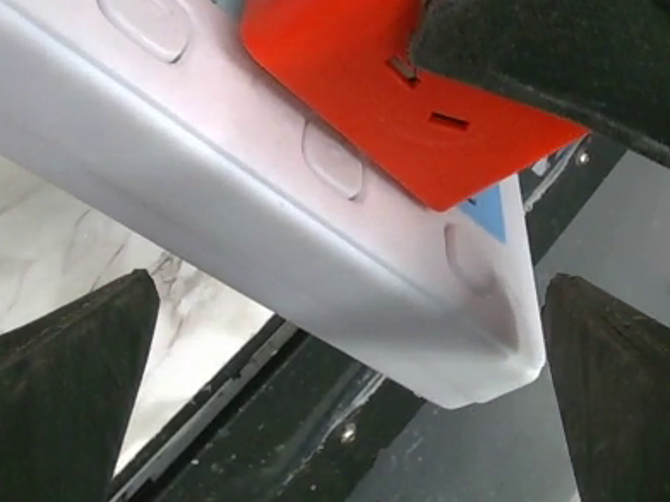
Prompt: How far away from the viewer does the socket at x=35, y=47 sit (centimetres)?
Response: Maybe 9.3 cm.

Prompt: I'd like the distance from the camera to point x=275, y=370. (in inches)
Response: It's 13.2 in away.

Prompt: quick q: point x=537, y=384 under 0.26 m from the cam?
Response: No

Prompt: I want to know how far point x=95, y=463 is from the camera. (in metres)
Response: Maybe 0.127 m.

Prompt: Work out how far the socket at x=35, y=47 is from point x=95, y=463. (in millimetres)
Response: 75 mm

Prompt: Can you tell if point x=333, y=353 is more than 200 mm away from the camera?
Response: Yes

